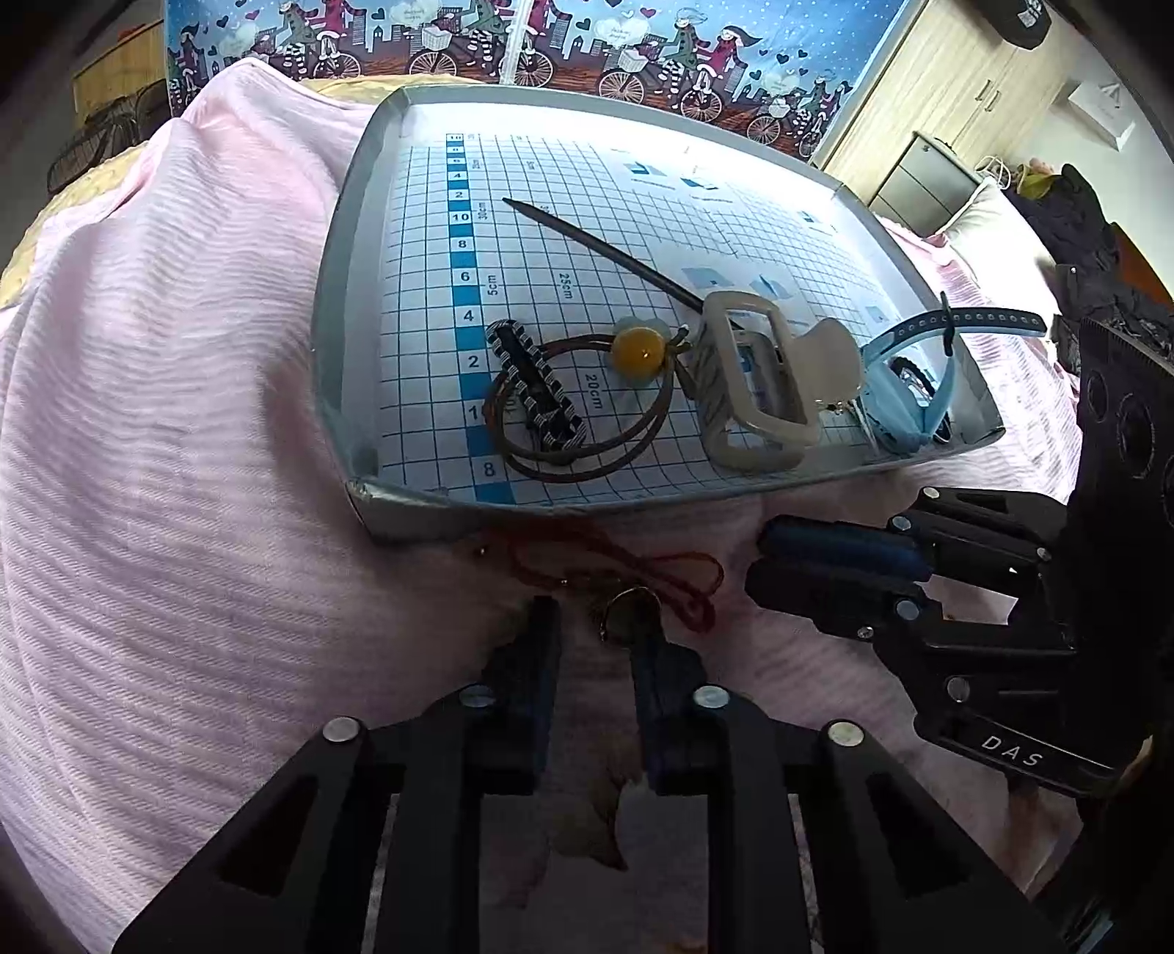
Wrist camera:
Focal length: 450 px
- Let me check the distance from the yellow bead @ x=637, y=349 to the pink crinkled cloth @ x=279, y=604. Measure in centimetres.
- roughly 11.6 cm
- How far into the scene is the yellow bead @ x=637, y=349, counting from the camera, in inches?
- roughly 5.1 in
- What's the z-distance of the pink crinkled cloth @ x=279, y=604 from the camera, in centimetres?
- roughly 7.6 cm
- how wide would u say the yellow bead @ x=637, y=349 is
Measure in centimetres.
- roughly 1.7 cm
